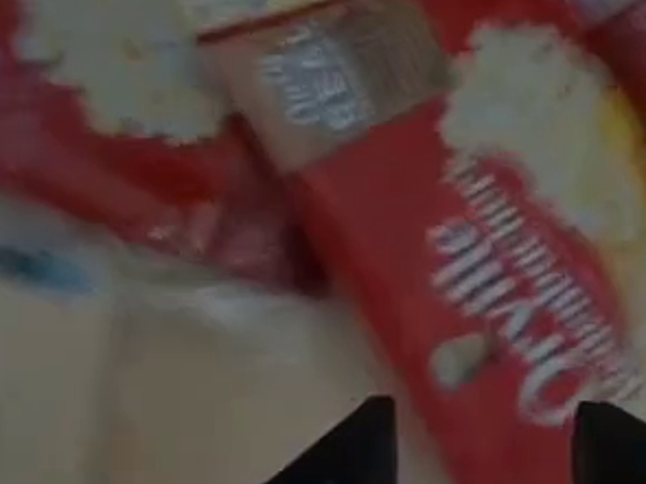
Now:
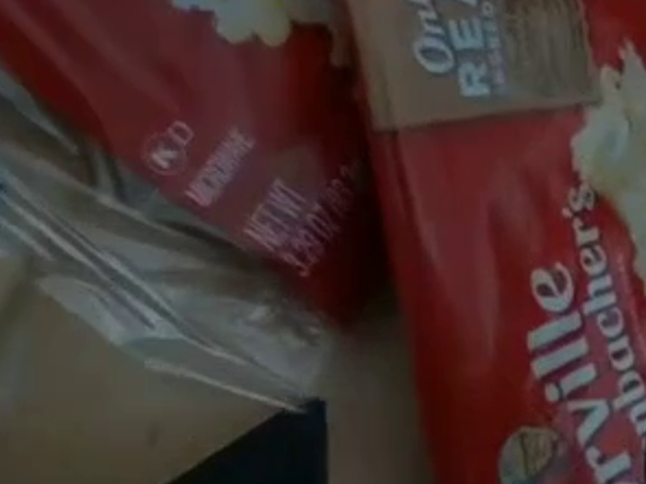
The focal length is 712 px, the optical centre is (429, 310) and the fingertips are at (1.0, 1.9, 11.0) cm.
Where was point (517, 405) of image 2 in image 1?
[443, 325]
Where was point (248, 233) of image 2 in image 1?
[228, 262]
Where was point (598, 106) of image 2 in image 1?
[459, 88]
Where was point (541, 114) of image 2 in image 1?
[406, 116]
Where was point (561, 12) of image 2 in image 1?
[408, 31]
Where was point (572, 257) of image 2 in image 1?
[464, 208]
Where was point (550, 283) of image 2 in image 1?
[448, 233]
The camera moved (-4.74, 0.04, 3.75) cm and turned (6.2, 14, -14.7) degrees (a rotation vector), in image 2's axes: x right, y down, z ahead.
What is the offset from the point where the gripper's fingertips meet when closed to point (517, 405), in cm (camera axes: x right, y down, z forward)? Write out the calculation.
Same point in image 1: (443, 325)
Lens distortion: small
Corrected for the turn = (443, 325) rotated by (-6.2, -14, 14.7) degrees = (253, 384)
Parallax in x = 253 - 517 = -264 px
Pixels from centre = 253 - 429 = -176 px
Depth = (focal length * move right - pixels from centre * move ahead) / parallax = (712 * (-4.74) - (-176) * 3.75) / (-264) = (-3374.88 - (-660)) / (-264) = -2714.88 / (-264) = 10.3 cm
Right of the camera = (x - centre x) * depth / focal length = (517 - 429) * 10.3 / 712 = 1.3 cm
Down from the camera = (y - centre y) * depth / focal length = (405 - 310) * 10.3 / 712 = 1.4 cm
From the fingertips = (right, down, depth) - fingertips = (1.3, 1.4, 10.3) - (1.0, 1.9, 11.0) = (0.3, -0.5, -0.7) cm
If I closed now, would that point be between the fingertips? yes
